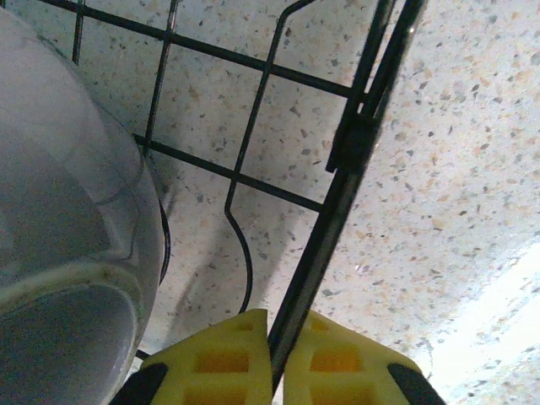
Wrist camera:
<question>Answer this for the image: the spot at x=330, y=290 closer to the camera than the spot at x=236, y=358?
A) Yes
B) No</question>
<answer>B</answer>
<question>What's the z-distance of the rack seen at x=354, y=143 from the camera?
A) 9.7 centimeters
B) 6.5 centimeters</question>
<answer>B</answer>
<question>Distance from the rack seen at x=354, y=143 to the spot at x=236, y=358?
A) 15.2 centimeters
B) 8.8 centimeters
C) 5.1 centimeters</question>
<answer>C</answer>
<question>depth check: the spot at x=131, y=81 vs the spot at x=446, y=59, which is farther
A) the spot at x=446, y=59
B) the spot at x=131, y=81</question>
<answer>B</answer>
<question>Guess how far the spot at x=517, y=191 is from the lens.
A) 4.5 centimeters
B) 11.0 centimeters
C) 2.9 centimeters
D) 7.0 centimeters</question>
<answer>B</answer>
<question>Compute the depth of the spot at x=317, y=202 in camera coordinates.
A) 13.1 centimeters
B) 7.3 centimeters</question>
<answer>A</answer>
